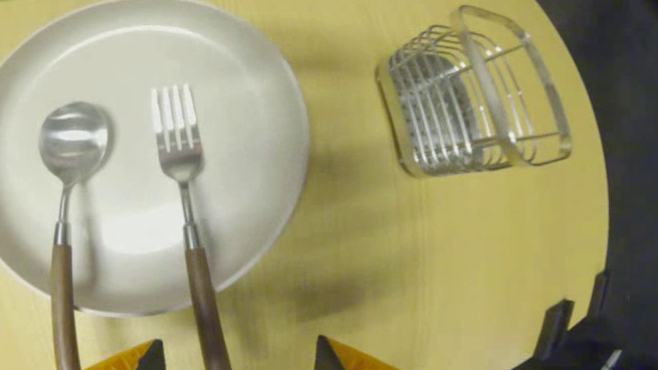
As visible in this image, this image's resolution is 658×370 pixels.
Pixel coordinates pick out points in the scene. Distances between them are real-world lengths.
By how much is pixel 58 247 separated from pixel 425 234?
0.235m

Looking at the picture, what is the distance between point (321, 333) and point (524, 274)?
222 mm

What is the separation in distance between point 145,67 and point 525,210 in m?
0.344

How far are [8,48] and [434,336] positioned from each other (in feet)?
1.404

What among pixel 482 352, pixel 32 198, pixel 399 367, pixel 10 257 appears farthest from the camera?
pixel 482 352

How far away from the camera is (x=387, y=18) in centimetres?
25.7

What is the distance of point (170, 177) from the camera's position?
0.172m

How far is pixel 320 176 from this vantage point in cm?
21.0

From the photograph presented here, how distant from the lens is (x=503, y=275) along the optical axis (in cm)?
26.6

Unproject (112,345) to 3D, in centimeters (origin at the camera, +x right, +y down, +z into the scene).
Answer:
(-13.2, 11.5, 15.0)

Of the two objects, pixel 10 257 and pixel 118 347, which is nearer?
pixel 10 257

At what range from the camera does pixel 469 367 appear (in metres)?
0.249

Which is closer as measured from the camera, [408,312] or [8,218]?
[8,218]

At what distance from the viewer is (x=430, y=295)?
231mm

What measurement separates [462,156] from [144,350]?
0.651ft

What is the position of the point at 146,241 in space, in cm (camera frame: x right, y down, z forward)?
(-10.3, 3.5, 16.3)

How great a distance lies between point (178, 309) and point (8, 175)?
14.4 centimetres

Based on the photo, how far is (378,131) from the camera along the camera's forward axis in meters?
0.230

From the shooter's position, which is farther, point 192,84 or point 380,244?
point 380,244

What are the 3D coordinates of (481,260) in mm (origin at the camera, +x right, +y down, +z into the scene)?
(134, 67, 254)

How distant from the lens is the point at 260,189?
0.181 metres

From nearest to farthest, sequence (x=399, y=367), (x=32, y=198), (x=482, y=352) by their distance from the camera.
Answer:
(x=32, y=198)
(x=399, y=367)
(x=482, y=352)

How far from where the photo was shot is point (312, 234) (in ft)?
0.666
